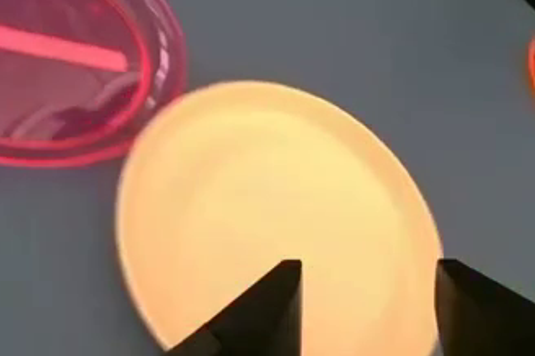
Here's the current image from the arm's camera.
The gripper needs to line up with the cream plate located at 273,239; what side-to-side move does that take? Reply in plain English.
That's 3.5cm to the left.
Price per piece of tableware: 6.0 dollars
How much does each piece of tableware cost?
6.0 dollars
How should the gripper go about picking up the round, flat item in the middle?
Pinch it gently by the rim and keep it level as it lifts.
How far ahead of the fingertips is the cream plate located at 273,239, measured along the gripper's pointing direction? Reply in plain English.
16.8cm from the fingertips.
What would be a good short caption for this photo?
Gripper over a plate
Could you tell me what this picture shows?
A pale yellow-orange plate lies on a grey surface beside a see-through pink object, with dark gripper fingers at the bottom and a bit of something orange at the right edge.
